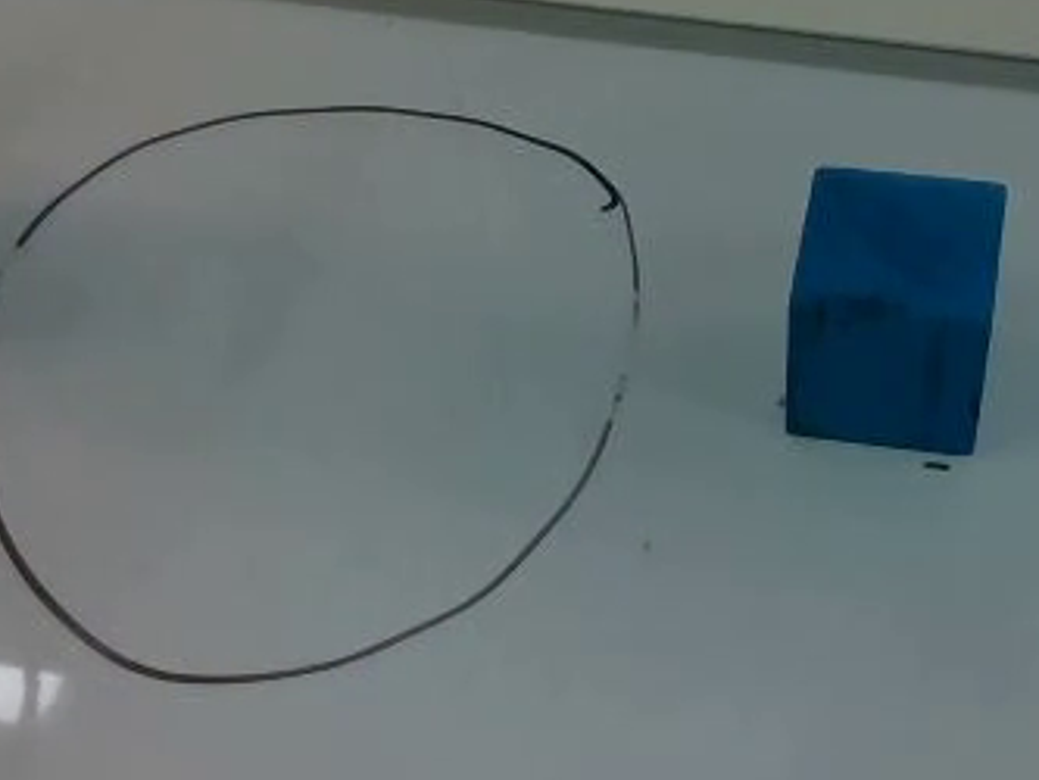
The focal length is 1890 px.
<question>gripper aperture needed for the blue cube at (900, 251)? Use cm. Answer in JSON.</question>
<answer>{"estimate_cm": 4.8}</answer>
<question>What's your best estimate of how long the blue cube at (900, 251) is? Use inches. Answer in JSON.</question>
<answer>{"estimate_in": 2.6}</answer>
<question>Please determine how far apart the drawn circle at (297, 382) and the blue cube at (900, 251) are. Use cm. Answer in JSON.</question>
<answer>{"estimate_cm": 16.5}</answer>
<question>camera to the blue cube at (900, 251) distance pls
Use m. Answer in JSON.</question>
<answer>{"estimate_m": 0.458}</answer>
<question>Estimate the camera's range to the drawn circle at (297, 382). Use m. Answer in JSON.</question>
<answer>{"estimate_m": 0.503}</answer>
